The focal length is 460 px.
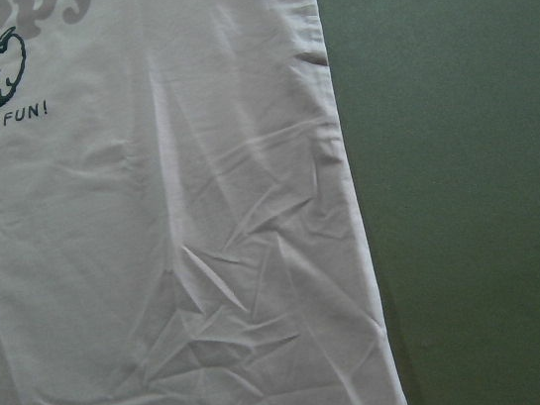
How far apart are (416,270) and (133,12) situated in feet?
0.816

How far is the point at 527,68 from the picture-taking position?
0.248m

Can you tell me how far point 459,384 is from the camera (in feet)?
0.722

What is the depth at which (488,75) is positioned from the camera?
25.2 centimetres

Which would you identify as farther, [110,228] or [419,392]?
[110,228]

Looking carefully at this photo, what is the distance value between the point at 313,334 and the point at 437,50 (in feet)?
0.575

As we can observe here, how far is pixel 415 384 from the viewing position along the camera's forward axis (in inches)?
8.84

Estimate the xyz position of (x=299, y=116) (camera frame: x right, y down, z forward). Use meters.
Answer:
(0.018, -0.051, 0.270)

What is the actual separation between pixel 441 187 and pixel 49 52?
274 millimetres

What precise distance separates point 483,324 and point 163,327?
0.168 metres

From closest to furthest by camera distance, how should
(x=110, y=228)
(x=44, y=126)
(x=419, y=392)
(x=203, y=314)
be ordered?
(x=419, y=392), (x=203, y=314), (x=110, y=228), (x=44, y=126)

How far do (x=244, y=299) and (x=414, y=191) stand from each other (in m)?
0.110

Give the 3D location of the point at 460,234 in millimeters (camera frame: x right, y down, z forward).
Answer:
(99, 17, 236)

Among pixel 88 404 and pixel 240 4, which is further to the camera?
pixel 240 4

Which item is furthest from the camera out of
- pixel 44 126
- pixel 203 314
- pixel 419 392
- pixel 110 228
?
pixel 44 126

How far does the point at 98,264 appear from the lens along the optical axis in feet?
0.902

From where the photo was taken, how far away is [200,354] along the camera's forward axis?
25.0 cm

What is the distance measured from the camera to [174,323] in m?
0.257

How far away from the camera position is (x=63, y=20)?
1.069 ft

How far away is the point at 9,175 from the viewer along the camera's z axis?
0.303m

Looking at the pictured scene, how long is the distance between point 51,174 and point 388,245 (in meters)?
0.213

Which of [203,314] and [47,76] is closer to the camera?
[203,314]

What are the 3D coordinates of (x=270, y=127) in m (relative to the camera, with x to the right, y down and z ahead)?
(0.000, -0.045, 0.273)
